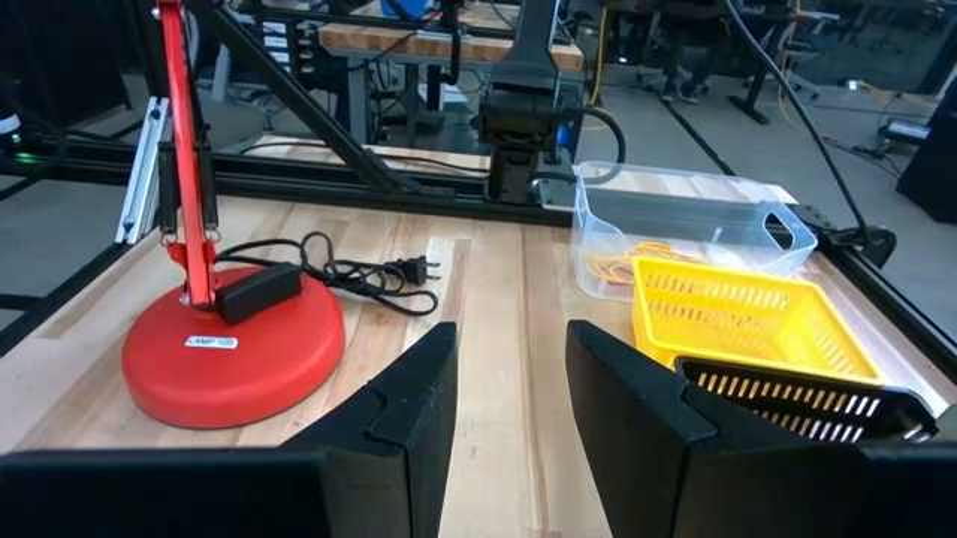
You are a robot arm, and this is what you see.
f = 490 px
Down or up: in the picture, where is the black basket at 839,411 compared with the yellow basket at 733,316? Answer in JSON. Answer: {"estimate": "down"}
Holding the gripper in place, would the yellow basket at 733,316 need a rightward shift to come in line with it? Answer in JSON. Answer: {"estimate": false}
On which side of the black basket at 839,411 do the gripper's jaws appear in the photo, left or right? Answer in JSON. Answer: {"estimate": "left"}
